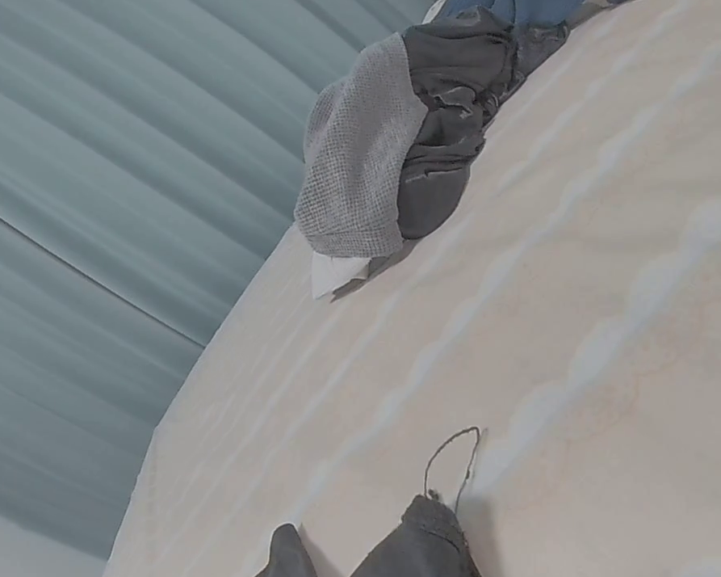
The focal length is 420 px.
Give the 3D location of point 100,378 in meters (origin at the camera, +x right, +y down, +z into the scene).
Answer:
(-1.146, 0.333, 1.688)

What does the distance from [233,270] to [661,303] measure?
161.9cm

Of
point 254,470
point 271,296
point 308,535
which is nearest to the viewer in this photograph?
point 308,535

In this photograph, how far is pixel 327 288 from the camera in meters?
0.37

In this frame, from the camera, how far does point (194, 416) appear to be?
792 millimetres

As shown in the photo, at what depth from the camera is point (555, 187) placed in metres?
0.20

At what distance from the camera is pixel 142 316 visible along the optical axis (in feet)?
5.37

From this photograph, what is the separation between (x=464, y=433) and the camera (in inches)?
5.75

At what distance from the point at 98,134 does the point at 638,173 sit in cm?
173.4

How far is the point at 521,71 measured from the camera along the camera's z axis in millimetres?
371

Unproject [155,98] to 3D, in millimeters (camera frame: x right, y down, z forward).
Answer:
(-718, -684, 1417)

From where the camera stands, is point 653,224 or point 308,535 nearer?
point 653,224

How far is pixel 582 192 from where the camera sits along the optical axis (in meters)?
0.18

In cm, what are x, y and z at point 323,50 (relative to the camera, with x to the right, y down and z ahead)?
(-14.5, -83.3, 144.2)

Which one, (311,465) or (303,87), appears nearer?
(311,465)

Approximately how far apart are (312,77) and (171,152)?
54.9 cm

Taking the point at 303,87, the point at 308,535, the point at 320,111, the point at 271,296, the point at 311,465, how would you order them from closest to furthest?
the point at 308,535 < the point at 311,465 < the point at 320,111 < the point at 271,296 < the point at 303,87

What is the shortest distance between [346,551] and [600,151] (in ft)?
0.73

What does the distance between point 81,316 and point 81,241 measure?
0.31 metres

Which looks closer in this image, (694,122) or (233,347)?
(694,122)

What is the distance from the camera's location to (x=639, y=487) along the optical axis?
80mm

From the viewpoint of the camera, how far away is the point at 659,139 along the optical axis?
0.518 feet

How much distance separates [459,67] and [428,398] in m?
0.31
